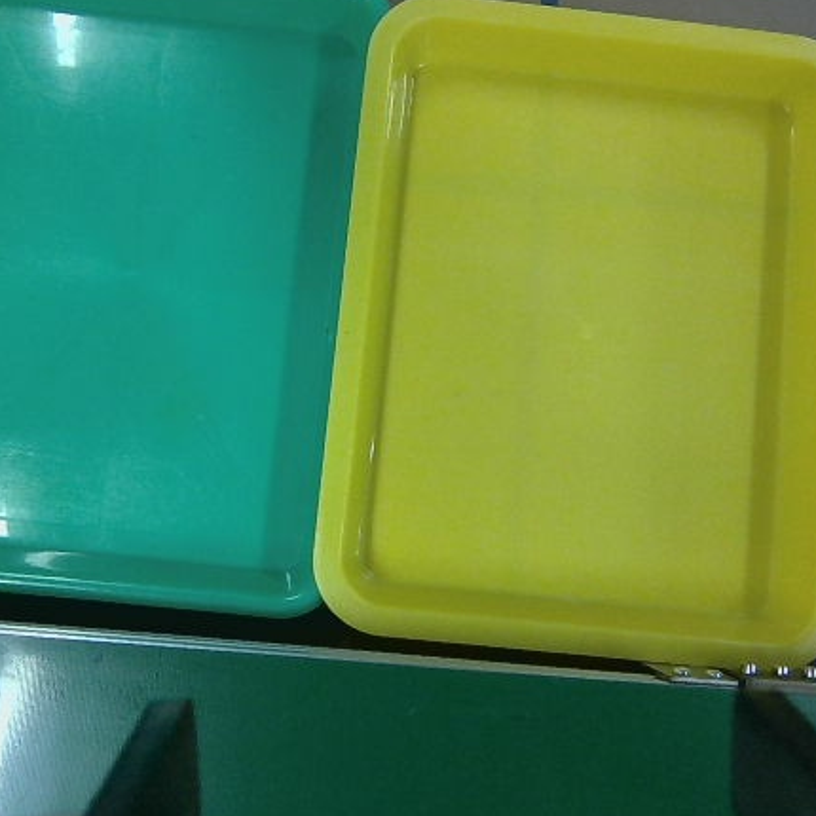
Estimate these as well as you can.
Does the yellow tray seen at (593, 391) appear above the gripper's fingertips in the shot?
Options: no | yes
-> yes
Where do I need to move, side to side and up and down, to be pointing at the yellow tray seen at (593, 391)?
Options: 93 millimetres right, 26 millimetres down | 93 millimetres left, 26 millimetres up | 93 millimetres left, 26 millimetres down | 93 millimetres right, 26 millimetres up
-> 93 millimetres right, 26 millimetres up
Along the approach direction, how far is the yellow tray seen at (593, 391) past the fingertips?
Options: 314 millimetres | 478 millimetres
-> 314 millimetres
